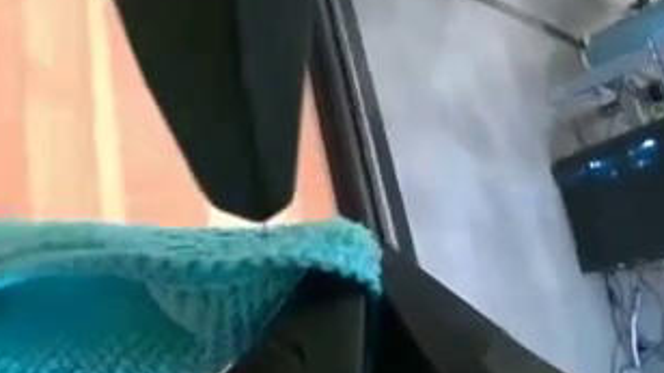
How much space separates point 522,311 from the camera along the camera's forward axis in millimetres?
2271

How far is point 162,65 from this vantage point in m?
0.070

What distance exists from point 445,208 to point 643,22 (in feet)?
5.499

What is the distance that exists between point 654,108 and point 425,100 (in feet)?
4.153

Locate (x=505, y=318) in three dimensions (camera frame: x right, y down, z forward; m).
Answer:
(0.524, 0.398, 2.176)

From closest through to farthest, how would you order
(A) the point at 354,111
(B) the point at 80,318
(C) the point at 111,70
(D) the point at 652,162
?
(B) the point at 80,318 → (C) the point at 111,70 → (A) the point at 354,111 → (D) the point at 652,162

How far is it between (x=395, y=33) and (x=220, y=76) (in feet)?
7.490

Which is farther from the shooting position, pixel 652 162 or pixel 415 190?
pixel 652 162

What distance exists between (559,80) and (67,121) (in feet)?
10.296

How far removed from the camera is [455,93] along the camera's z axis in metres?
2.458

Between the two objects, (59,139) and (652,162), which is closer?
(59,139)

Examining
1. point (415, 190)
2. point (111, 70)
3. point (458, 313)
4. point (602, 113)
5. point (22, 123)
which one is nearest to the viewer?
point (458, 313)

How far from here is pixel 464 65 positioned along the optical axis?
8.447 feet

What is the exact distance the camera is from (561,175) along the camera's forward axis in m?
2.807

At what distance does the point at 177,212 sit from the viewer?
1.105 feet

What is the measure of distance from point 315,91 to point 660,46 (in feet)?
8.998

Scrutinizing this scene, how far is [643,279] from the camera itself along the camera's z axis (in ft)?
9.468

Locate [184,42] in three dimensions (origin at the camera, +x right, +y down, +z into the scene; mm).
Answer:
(-14, -14, 65)

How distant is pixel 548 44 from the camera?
3.267m

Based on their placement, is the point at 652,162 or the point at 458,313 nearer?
the point at 458,313

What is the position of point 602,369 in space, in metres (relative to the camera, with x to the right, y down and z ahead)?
(0.946, 0.641, 2.528)

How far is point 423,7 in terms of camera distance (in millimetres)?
2507

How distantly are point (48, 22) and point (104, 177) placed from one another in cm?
7.8
